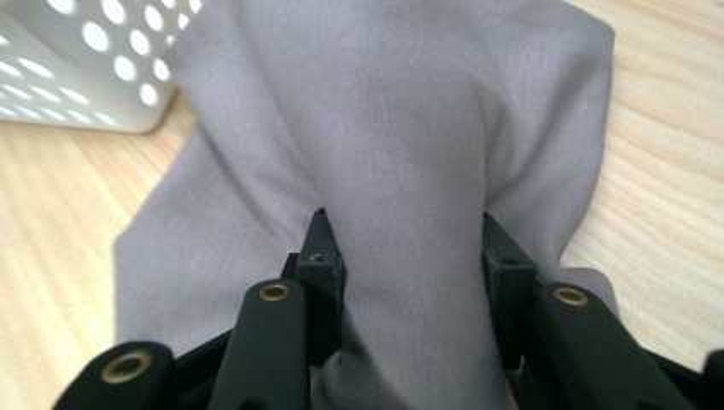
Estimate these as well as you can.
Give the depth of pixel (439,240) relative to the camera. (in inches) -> About 3.0 in
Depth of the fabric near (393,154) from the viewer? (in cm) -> About 8.0 cm
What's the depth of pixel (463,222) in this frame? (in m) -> About 0.080 m
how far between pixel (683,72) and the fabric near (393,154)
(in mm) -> About 145 mm
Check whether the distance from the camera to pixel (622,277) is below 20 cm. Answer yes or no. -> Yes
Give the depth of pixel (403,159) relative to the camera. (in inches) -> About 3.2 in
